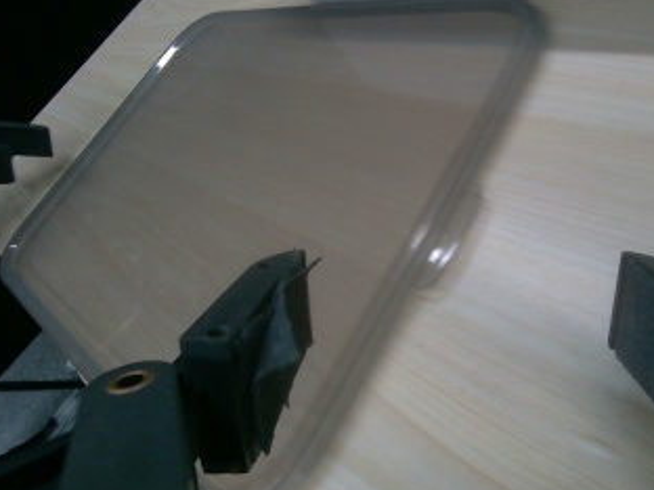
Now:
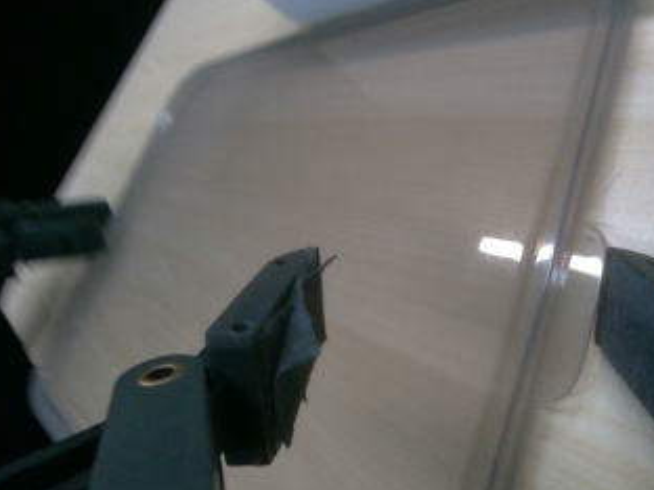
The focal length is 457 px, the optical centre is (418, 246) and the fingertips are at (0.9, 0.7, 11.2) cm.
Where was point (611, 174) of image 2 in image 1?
[504, 150]
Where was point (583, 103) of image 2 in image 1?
[497, 100]
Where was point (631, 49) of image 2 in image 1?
[538, 68]
